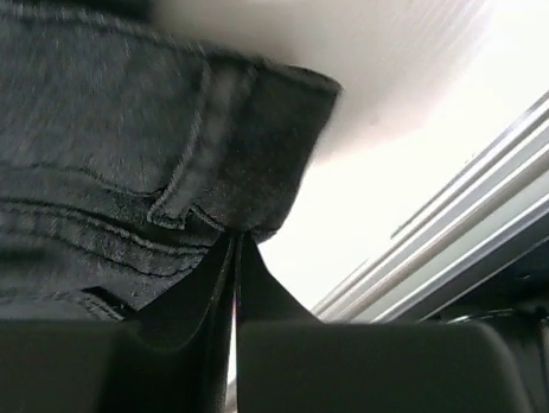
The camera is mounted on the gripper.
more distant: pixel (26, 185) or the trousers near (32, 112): pixel (26, 185)
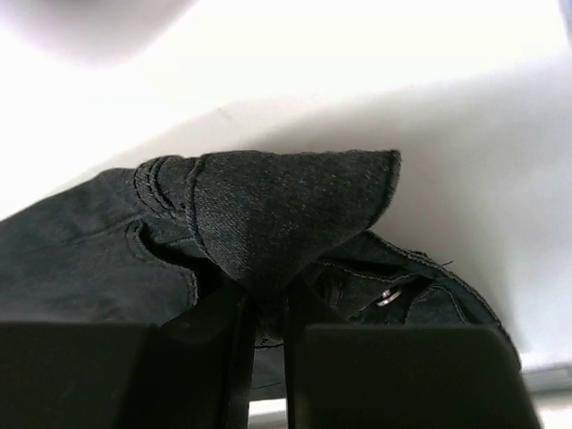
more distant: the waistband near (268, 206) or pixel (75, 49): pixel (75, 49)
